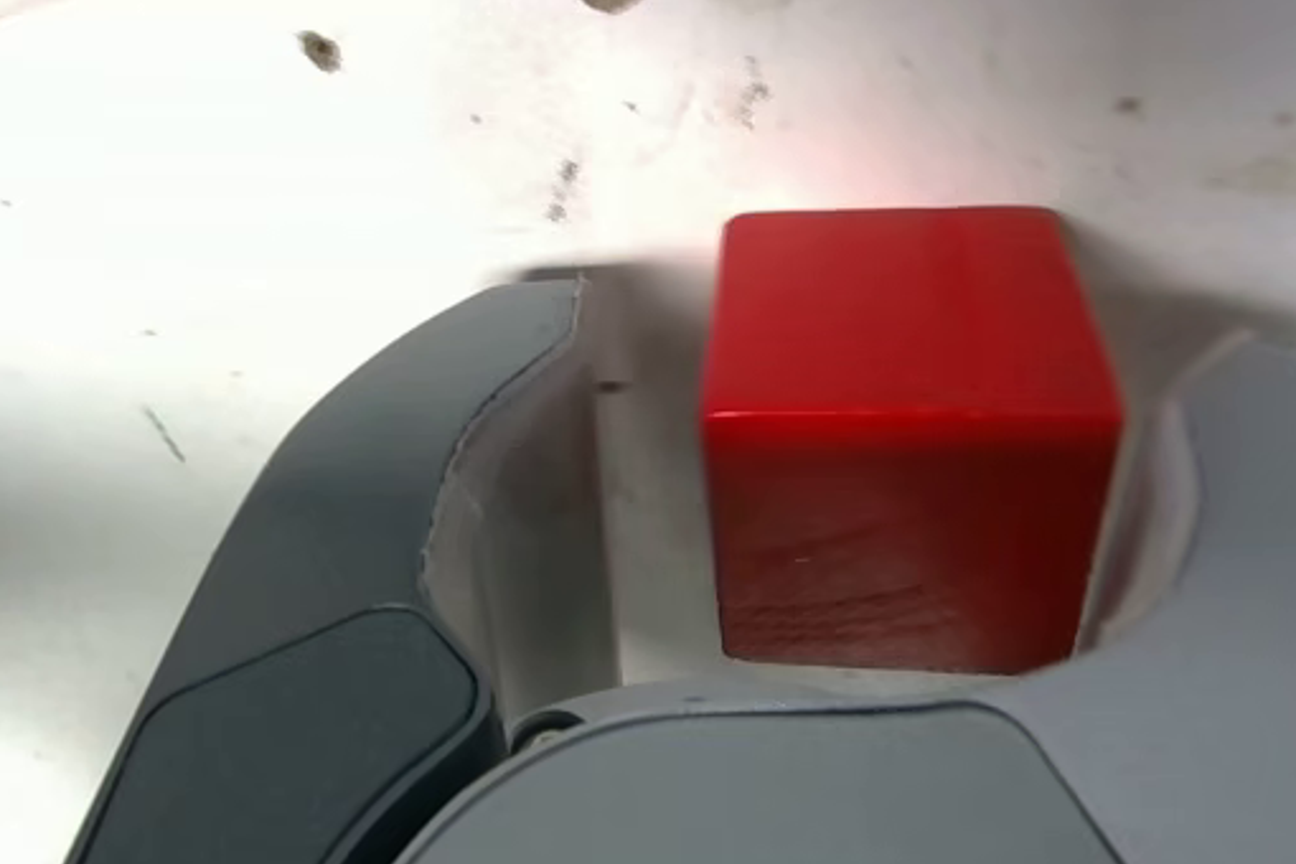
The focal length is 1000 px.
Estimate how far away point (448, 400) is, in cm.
9.7
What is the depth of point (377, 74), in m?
0.126
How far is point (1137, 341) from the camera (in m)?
0.130
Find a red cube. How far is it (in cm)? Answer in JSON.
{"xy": [911, 433], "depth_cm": 9.2}
